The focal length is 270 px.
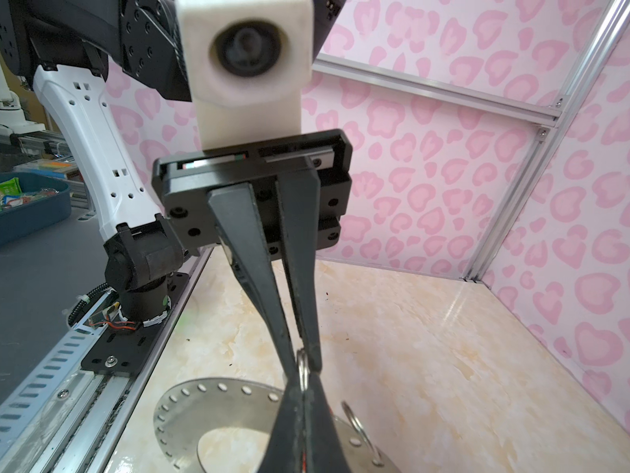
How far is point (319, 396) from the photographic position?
0.081 m

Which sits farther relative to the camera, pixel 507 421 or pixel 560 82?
pixel 560 82

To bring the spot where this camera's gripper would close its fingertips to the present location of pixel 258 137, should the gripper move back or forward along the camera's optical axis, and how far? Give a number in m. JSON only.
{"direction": "forward", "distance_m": 0.045}

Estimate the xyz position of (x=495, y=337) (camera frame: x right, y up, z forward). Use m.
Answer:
(0.363, -0.191, 0.554)

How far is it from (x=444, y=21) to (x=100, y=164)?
0.657m

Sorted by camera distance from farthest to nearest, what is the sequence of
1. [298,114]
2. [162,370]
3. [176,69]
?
1. [162,370]
2. [176,69]
3. [298,114]

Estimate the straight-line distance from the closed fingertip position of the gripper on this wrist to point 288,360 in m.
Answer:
0.010

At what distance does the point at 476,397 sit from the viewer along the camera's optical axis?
418mm

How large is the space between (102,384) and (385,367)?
15.34 inches

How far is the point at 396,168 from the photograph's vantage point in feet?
2.190

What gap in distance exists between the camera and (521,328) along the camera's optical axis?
59.8 cm

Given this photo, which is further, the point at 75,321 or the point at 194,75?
the point at 75,321

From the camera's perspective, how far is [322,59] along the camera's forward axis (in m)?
0.524

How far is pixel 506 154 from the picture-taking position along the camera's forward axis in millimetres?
666

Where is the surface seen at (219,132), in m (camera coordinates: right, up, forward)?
(-0.049, 0.050, 0.133)

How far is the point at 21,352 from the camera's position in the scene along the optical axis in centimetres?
31.6

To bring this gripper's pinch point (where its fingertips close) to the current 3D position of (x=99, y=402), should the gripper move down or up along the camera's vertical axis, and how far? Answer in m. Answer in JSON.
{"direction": "down", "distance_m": 0.129}

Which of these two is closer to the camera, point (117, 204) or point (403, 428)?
point (117, 204)

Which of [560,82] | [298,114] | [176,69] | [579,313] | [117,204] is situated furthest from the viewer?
[560,82]

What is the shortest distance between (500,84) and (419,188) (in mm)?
256

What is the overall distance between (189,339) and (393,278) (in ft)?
1.538

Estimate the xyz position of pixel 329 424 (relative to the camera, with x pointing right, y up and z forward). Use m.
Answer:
(0.004, -0.047, 0.071)

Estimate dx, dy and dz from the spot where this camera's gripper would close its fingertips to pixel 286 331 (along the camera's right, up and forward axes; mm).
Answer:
(-6, 16, 9)

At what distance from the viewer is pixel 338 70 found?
53.4cm

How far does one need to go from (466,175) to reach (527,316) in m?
0.338

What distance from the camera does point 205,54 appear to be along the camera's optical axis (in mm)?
74

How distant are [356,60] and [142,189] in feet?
1.584
